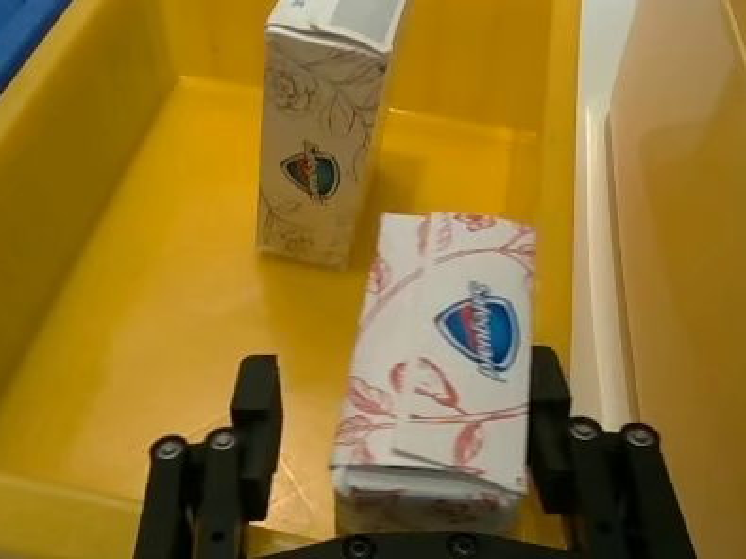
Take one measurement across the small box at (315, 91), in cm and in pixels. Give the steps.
Physical span: about 3.4 cm
Endpoints: (264, 80), (380, 106)
Span in the image = sqrt((380 - 264)^2 + (106 - 80)^2) = 119 px
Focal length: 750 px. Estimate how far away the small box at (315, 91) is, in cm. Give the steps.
Depth = focal length * physical span / span in the image = 750 * 3.4 / 119 = 21.4 cm
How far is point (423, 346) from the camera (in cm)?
13.9
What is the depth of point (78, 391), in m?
0.24
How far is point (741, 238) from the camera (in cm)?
16.8
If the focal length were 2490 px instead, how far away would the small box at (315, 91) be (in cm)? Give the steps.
Depth = focal length * physical span / span in the image = 2490 * 3.4 / 119 = 71.1 cm
